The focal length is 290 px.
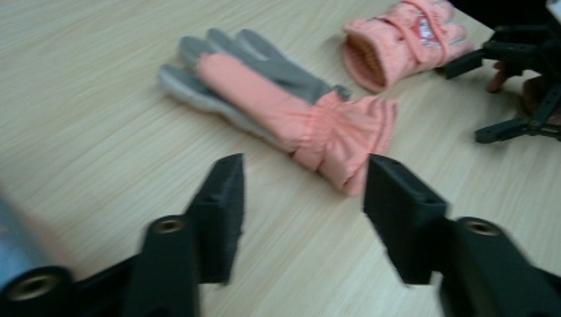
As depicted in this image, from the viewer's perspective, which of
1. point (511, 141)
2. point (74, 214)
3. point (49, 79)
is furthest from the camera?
point (511, 141)

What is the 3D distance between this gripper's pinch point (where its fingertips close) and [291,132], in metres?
0.117

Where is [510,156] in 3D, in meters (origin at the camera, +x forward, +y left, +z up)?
(0.309, -0.249, 0.002)

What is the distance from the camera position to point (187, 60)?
10.46 inches

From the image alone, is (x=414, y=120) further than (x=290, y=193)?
Yes

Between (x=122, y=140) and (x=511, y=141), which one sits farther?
(x=511, y=141)

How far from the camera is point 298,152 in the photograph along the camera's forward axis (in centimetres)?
23.6

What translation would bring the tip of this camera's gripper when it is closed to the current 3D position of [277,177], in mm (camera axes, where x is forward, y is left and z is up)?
(134, 13, -9)

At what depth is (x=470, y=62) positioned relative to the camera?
0.330 metres

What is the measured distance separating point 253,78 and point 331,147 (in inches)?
3.31

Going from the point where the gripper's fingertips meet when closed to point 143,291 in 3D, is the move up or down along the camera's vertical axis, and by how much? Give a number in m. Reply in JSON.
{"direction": "down", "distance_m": 0.016}

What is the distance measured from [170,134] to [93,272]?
118 mm

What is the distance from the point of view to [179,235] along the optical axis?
65 mm

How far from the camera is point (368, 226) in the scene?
9.48 inches

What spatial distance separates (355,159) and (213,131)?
127 mm

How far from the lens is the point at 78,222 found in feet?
0.669

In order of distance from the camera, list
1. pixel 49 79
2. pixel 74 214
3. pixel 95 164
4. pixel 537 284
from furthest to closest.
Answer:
1. pixel 49 79
2. pixel 95 164
3. pixel 74 214
4. pixel 537 284

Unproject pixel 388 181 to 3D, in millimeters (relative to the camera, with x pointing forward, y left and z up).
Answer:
(87, -33, -7)

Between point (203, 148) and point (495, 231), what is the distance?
219mm

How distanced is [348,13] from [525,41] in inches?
7.98

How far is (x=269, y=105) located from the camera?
8.96 inches

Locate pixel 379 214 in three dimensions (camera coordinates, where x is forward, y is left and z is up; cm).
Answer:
(9.3, -3.2, -1.8)

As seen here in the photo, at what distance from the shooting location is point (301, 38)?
34.3cm

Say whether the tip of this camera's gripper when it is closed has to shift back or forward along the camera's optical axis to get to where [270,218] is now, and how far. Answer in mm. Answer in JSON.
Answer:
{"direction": "forward", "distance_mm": 116}

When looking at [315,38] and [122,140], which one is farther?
[315,38]

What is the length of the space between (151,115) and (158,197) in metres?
0.079

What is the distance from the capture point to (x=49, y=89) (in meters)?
0.251
